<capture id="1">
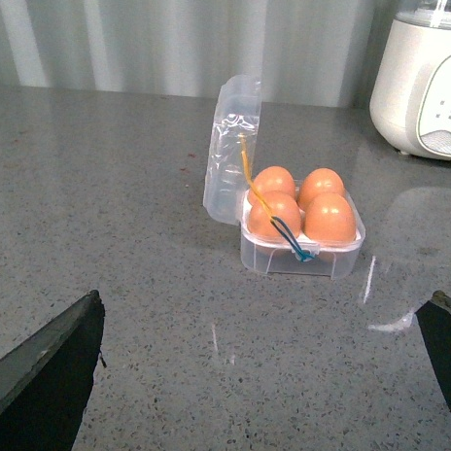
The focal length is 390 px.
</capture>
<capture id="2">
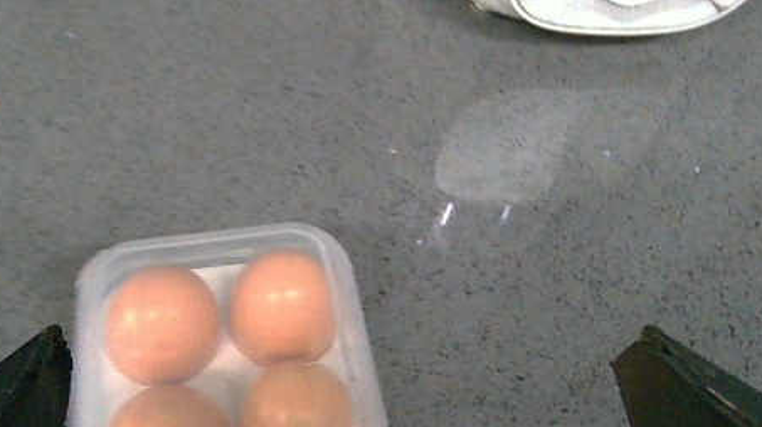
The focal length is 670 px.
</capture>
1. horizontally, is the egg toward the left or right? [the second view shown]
left
